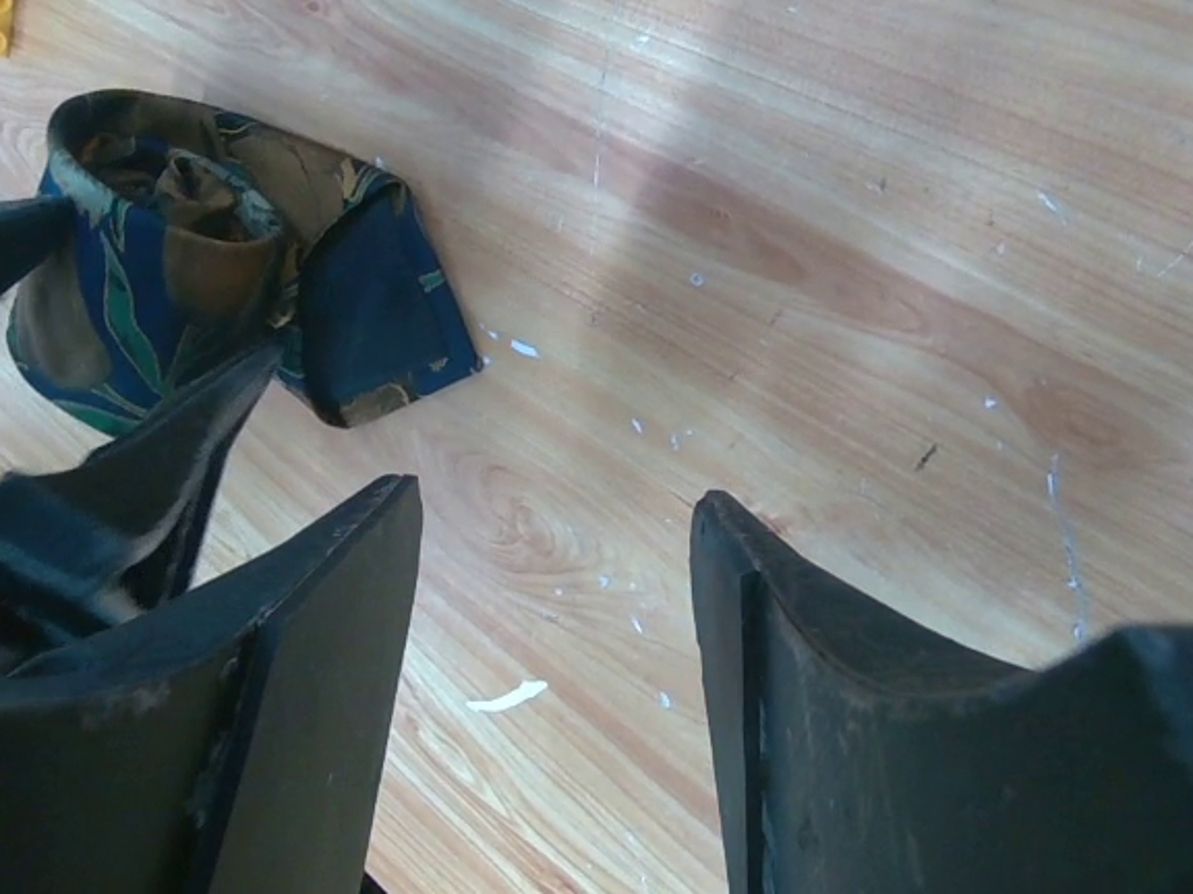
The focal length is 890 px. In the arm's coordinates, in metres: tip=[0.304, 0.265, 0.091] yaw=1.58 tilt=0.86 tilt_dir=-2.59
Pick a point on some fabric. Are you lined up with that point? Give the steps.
Fabric: pixel (249, 236)
Going straight down, the gripper lands at: (725, 422)
Offset right in the picture ≈ -0.130 m
Offset up in the picture ≈ 0.045 m
Picture right, in the arm's axes = (cos(yaw), sin(yaw)) = (cos(1.58), sin(1.58)) = (-0.009, 1.000)
Picture up, in the arm's axes = (-sin(yaw), cos(yaw)) = (-1.000, -0.009)
Move = offset right × picture right + offset up × picture up = -0.130 × (-0.009, 1.000) + 0.045 × (-1.000, -0.009) = (-0.044, -0.130) m
Target = tip + move = (0.304, 0.265) + (-0.044, -0.130) = (0.260, 0.135) m
Length of the move = √((-0.044)² + (-0.130)²) = 0.137 m
Lined up (within 0.02 m)? 0.137 ≥ 0.02, so no
